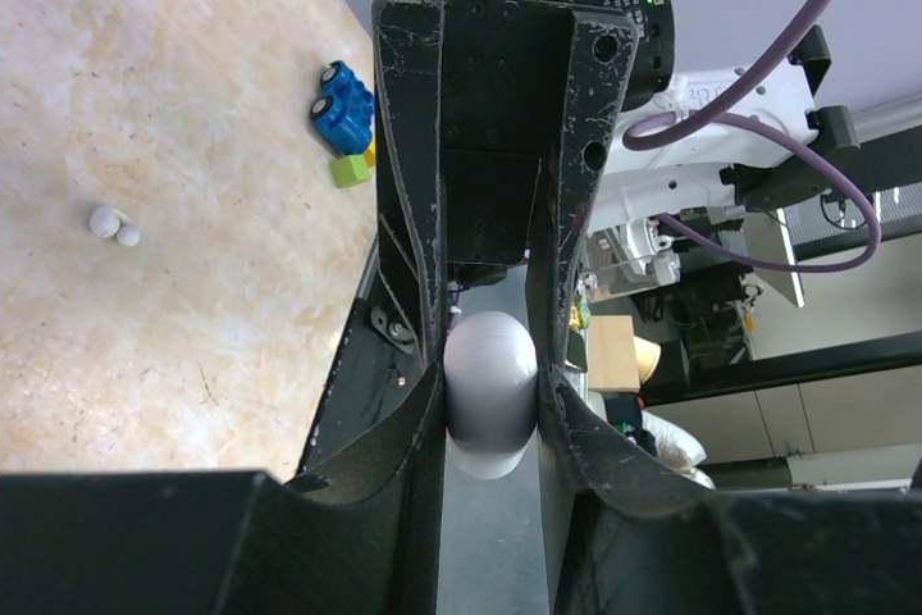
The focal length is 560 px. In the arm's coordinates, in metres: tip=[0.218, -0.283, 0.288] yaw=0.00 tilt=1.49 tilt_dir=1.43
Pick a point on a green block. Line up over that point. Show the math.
Green block: at (351, 173)
Spot straight below the gripper: (26, 495)
Gap right in the picture ≈ 0.144 m
Gap up in the picture ≈ 0.329 m
Picture right, in the arm's axes = (cos(yaw), sin(yaw)) = (cos(0.00), sin(0.00)) = (1.000, 0.000)
Picture up, in the arm's axes = (-sin(yaw), cos(yaw)) = (0.000, 1.000)
Move = gap right × picture right + gap up × picture up = 0.144 × (1.000, 0.000) + 0.329 × (0.000, 1.000) = (0.144, 0.329) m
Target = tip + move = (0.218, -0.283) + (0.144, 0.329) = (0.362, 0.046) m
Length of the move = √(0.144² + 0.329²) = 0.359 m
Lined up to begin with (within 0.02 m)? 0.359 ≥ 0.02, so no
